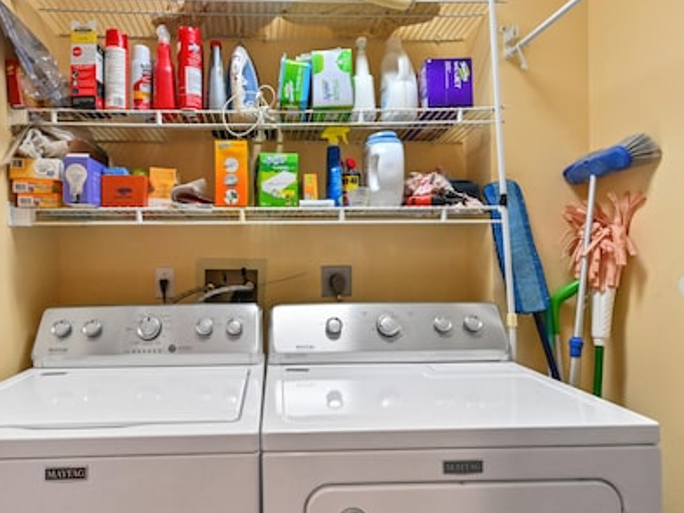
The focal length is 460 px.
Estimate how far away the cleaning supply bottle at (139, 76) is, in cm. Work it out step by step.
Edge pixels: (141, 43), (141, 110)
True span ≈ 21.8 cm
Apparent span = 110 − 43 = 67 px
Depth = focal length × true span ÷ apparent span = 460 × 21.8 ÷ 67 = 149.7 cm
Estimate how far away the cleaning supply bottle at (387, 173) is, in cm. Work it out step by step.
Edge pixels: (384, 130), (384, 207)
True span ≈ 26.0 cm
Apparent span = 207 − 130 = 77 px
Depth = focal length × true span ÷ apparent span = 460 × 26.0 ÷ 77 = 155.3 cm
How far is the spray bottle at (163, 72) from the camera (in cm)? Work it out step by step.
Edge pixels: (164, 25), (164, 111)
True span ≈ 28.3 cm
Apparent span = 111 − 25 = 86 px
Depth = focal length × true span ÷ apparent span = 460 × 28.3 ÷ 86 = 151.4 cm
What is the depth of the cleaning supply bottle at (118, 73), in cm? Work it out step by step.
Edge pixels: (116, 27), (116, 110)
True span ≈ 26.4 cm
Apparent span = 110 − 27 = 83 px
Depth = focal length × true span ÷ apparent span = 460 × 26.4 ÷ 83 = 146.3 cm
